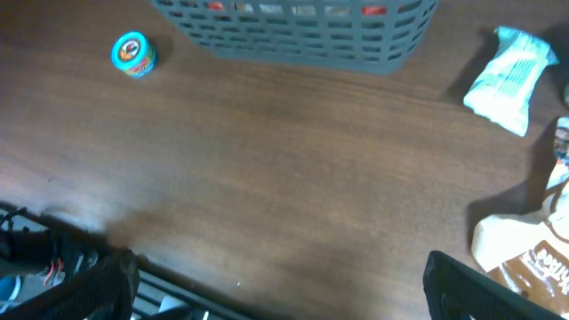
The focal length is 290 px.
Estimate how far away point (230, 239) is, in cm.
40.2
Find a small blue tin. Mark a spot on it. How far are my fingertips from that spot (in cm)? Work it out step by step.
Where the fingertips would meet: at (281, 265), depth ≈ 9.5 cm
Small blue tin: at (133, 53), depth ≈ 50.5 cm
Ahead = object depth − fingertip depth = 50.5 − 9.5 = 41.0 cm
Right of the fingertips ≈ -26.1 cm
Down from the fingertips ≈ -22.1 cm
Distance = √(ahead² + right² + down²) = √(41.0² + (-26.1)² + (-22.1)²) = 53.4 cm
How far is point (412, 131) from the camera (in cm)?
37.9
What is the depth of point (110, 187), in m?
0.48
